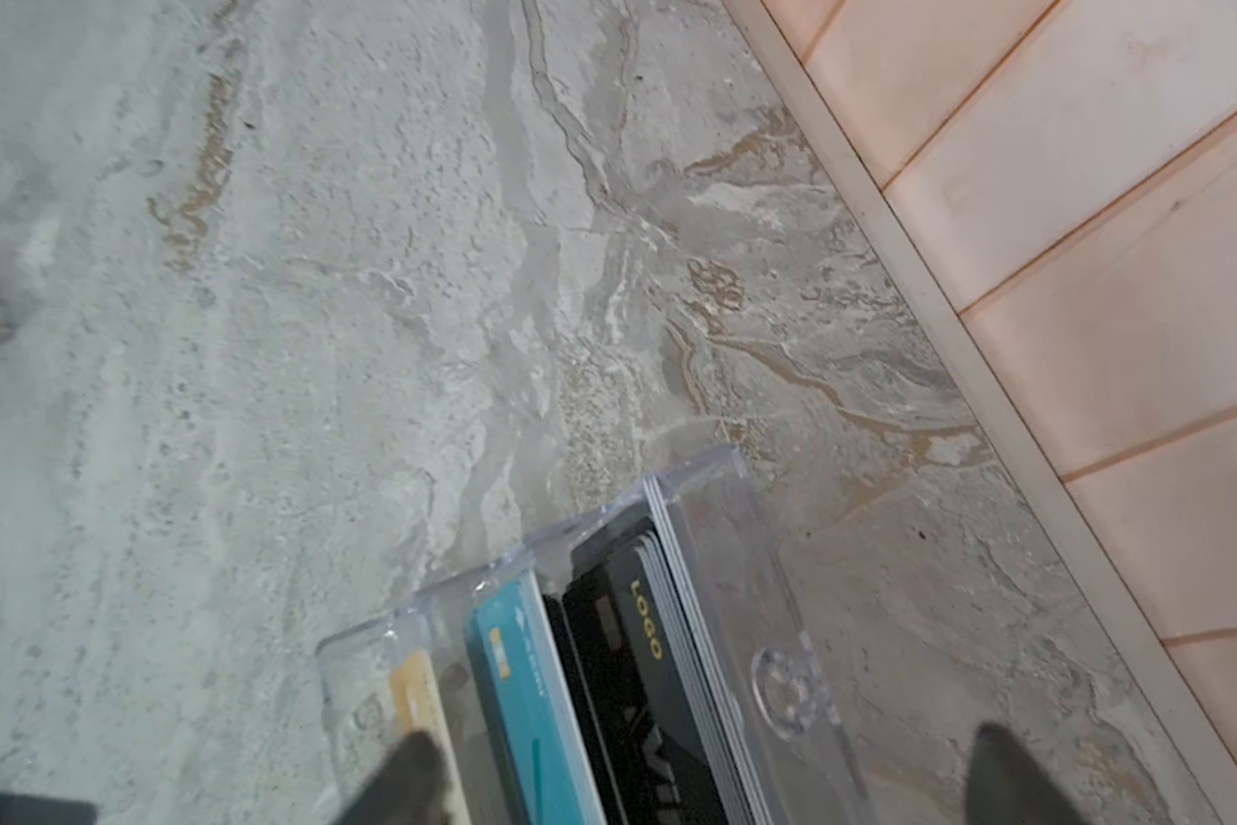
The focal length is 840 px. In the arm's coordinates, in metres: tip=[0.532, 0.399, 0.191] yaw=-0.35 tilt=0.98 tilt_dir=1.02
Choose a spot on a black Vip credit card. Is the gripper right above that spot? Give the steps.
Black Vip credit card: at (631, 689)
Going straight down, the gripper lands at: (564, 776)
Gap right in the image: about 0.013 m
Gap up in the image: about 0.015 m
Image right, in the arm's axes = (cos(yaw), sin(yaw)) = (cos(-0.35), sin(-0.35)) = (0.939, -0.343)
Image up, in the arm's axes = (-sin(yaw), cos(yaw)) = (0.343, 0.939)
Move = gap right * image right + gap up * image up = 0.013 * (0.939, -0.343) + 0.015 * (0.343, 0.939) = (0.017, 0.010) m
New position = tip + move = (0.532, 0.399) + (0.017, 0.010) = (0.549, 0.409) m
Length of the move = sqrt(0.017^2 + 0.010^2) = 0.01972 m
Lined up (within 0.02 m)? 0.01972 < 0.02, so yes
